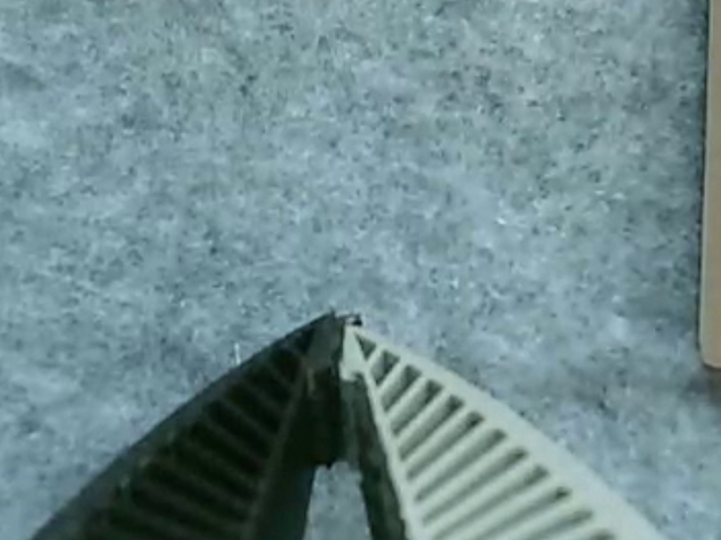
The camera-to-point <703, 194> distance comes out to 13 cm.
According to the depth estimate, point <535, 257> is 13 cm from the camera.
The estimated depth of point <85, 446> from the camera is 13 cm.
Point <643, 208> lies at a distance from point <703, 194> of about 1 cm.
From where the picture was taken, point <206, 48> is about 13 cm away.
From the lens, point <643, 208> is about 13 cm away.
